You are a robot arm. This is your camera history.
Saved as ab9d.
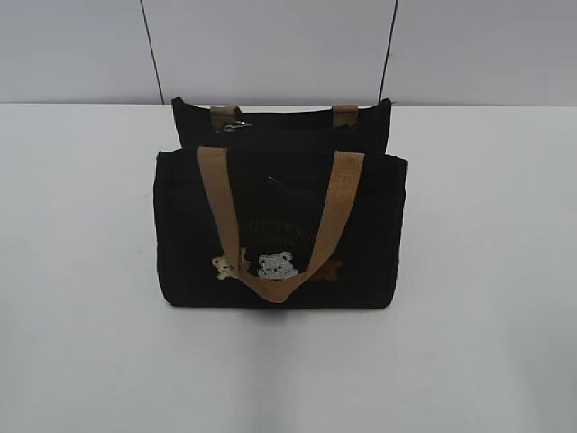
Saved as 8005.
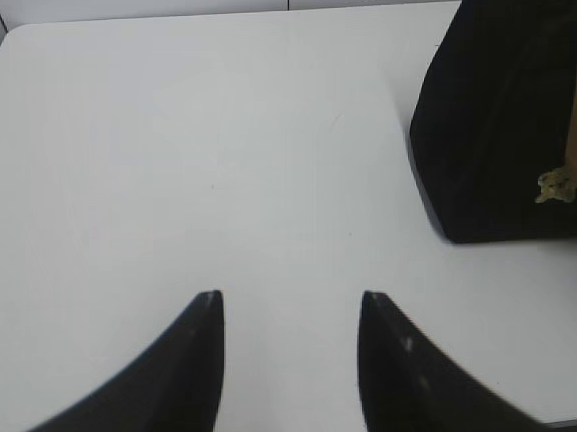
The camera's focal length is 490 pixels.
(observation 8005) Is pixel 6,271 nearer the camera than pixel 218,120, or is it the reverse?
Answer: pixel 6,271
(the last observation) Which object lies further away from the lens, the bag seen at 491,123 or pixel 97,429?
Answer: the bag seen at 491,123
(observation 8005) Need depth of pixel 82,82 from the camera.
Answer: around 19.8 inches
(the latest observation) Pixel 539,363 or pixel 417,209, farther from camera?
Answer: pixel 417,209
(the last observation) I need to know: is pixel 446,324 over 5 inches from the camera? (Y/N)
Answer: Y
